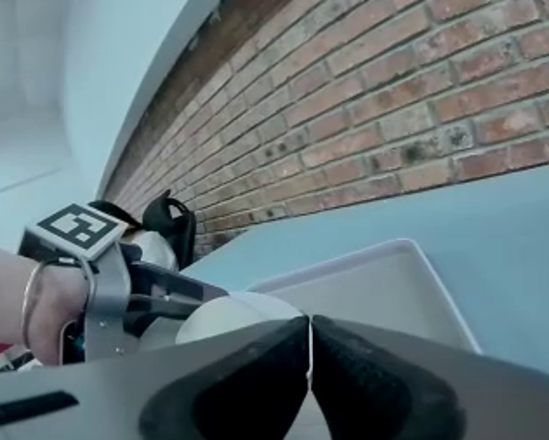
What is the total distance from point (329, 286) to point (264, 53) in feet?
2.043

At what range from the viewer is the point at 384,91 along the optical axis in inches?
18.05

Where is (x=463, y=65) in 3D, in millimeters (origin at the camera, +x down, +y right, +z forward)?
(-266, 325, 336)

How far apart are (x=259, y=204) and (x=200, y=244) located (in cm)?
63.9

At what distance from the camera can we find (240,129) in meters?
0.815

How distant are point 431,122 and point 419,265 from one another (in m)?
0.330

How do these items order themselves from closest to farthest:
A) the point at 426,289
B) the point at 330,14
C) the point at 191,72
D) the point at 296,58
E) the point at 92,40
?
1. the point at 426,289
2. the point at 330,14
3. the point at 296,58
4. the point at 191,72
5. the point at 92,40

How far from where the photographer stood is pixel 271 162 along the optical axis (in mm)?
776

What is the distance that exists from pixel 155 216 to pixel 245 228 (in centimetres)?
37.4

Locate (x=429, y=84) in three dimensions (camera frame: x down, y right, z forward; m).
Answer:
(-0.249, 0.286, 0.392)

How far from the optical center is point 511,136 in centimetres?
32.8

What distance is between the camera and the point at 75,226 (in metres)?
0.202

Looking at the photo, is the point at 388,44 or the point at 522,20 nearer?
the point at 522,20

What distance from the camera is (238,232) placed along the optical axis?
1.071 m

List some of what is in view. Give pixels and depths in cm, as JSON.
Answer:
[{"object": "tray", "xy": [384, 268], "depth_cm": 27.3}]

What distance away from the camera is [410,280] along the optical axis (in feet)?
0.755

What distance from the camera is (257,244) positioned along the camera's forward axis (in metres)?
0.694

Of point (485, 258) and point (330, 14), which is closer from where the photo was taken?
point (485, 258)
